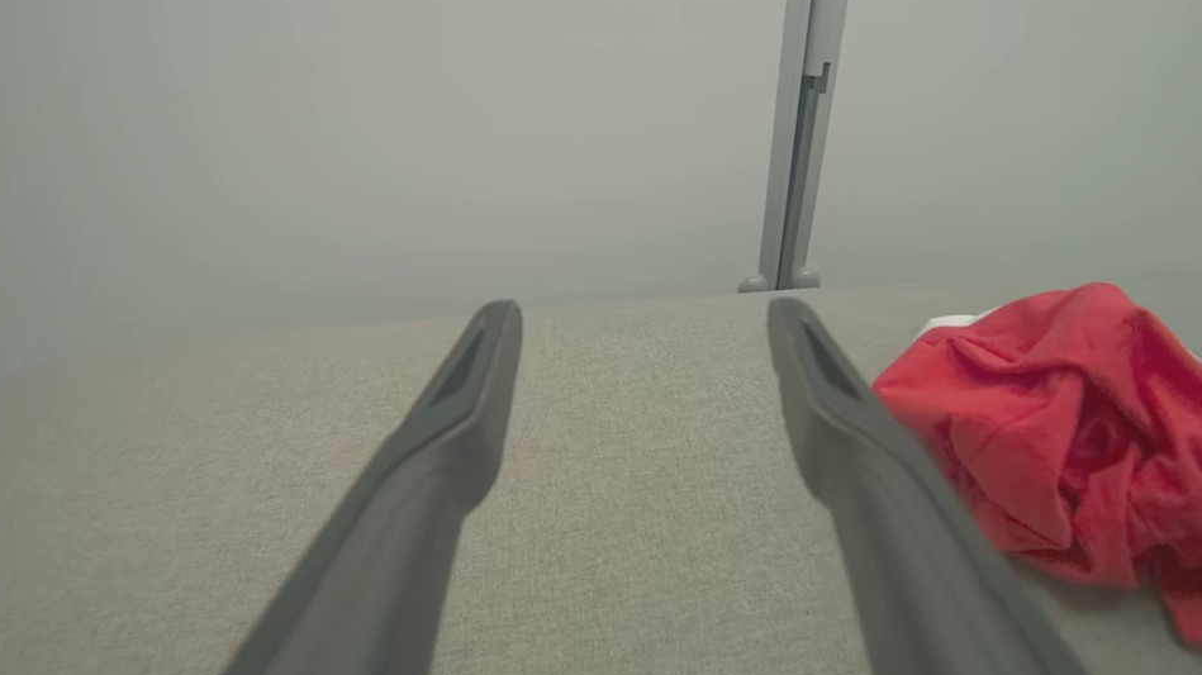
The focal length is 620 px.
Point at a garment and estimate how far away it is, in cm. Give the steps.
Pixel: (1113, 452)
Edge pixels: (1042, 571), (1190, 354)
Size in the image = √((1190 − 1042)² + (571 − 354)²) = 263 px
Actual size ≈ 9.4 cm
Distance from the camera = focal length × actual size ÷ size in the image = 620 × 9.4 ÷ 263 = 22.2 cm
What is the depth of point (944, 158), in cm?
77.4
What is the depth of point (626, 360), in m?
0.37
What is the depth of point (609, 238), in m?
0.71
